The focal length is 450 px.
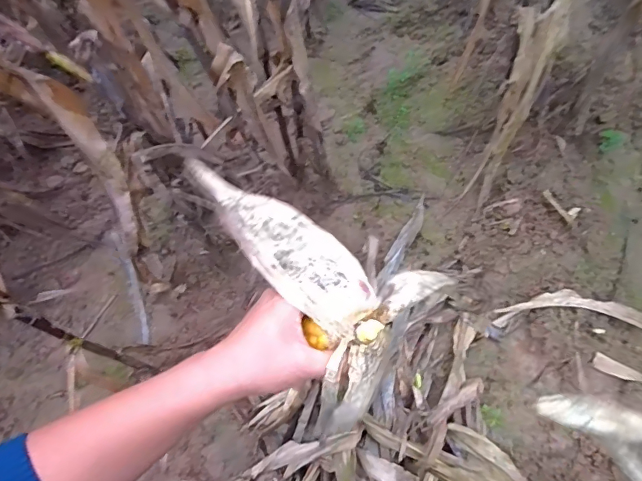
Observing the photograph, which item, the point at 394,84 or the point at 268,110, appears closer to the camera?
the point at 268,110

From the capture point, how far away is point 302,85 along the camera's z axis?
1.235 meters

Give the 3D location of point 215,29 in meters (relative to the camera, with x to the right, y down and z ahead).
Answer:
(-0.228, -0.461, 1.006)

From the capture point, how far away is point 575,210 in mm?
1664

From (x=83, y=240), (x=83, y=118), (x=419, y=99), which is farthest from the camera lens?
(x=419, y=99)

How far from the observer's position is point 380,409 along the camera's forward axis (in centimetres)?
135.6

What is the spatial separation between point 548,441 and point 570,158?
1232 mm

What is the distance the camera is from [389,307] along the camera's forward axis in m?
0.320

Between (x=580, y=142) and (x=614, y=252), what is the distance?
0.549 meters

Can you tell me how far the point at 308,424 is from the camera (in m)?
1.307

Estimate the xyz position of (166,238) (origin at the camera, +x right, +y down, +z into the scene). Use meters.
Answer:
(-0.610, -0.006, 1.833)

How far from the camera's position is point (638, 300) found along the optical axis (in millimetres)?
1694

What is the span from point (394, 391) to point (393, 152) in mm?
1009

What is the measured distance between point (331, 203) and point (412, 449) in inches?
36.84

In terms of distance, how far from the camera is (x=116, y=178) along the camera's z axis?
111.6 centimetres

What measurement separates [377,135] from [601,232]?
1017mm

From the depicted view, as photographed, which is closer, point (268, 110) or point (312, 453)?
point (312, 453)

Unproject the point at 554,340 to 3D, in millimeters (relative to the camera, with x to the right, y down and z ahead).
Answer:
(780, 333, 1440)

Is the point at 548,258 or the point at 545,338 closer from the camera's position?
the point at 545,338

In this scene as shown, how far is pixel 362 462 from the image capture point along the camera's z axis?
1.276 metres

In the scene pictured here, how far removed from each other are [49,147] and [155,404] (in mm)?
1956

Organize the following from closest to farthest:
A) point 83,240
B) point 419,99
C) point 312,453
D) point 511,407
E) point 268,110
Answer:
point 312,453
point 511,407
point 268,110
point 83,240
point 419,99

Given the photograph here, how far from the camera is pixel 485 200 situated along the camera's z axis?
172.9cm
